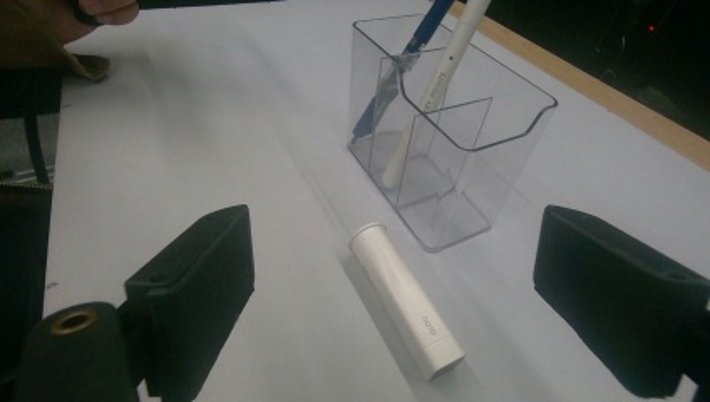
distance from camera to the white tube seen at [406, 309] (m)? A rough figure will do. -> about 0.19 meters
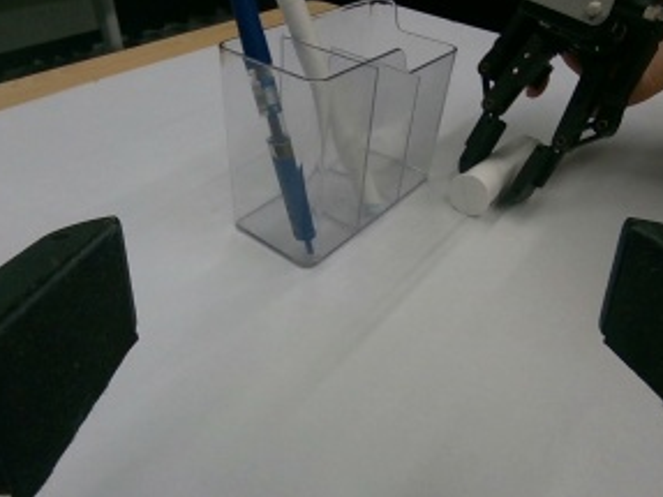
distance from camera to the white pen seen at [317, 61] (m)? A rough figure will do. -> about 0.25 meters
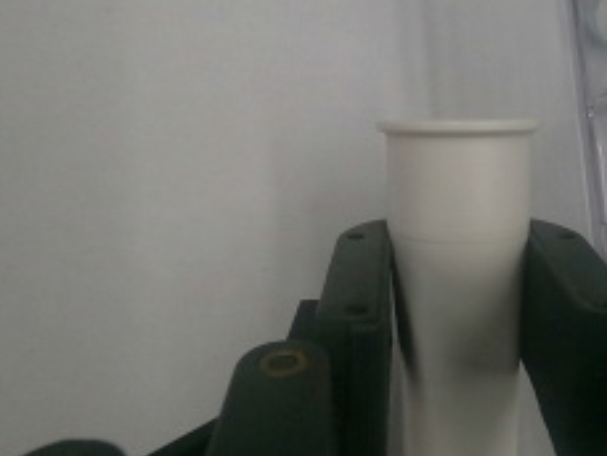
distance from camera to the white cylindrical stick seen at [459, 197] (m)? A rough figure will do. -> about 0.07 meters
